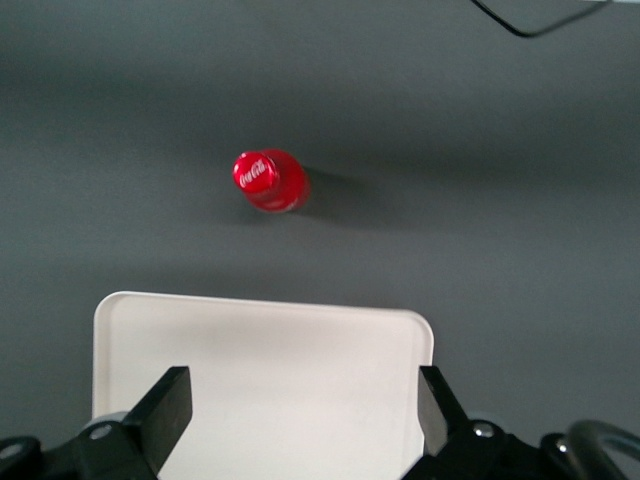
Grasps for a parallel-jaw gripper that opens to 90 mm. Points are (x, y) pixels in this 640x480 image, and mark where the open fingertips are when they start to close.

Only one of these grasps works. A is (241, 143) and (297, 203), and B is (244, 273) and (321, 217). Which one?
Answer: A

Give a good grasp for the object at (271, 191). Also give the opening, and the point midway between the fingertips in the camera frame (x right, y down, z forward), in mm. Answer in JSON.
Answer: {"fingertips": [[248, 213], [289, 153]], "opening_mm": 51, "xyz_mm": [-39, -40, 274]}

